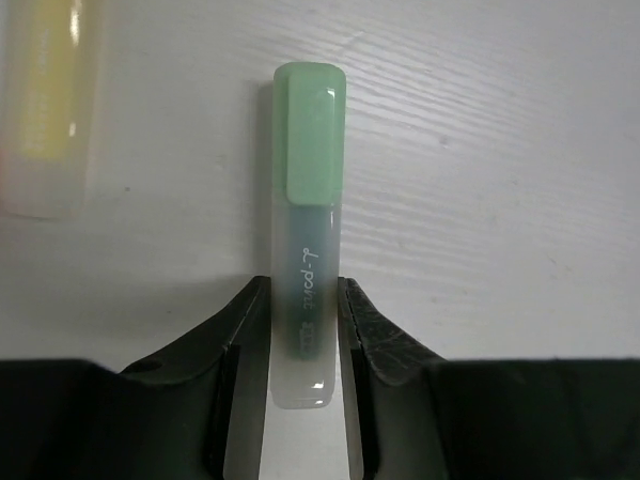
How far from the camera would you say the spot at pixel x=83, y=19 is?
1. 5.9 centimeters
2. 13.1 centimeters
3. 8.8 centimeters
2
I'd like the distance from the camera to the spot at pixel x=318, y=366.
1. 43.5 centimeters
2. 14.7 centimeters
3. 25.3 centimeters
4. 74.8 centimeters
2
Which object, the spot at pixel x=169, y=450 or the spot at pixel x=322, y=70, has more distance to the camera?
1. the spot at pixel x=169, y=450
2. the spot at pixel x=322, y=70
2
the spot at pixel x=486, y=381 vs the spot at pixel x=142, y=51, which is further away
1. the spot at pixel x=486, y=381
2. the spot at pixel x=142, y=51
2
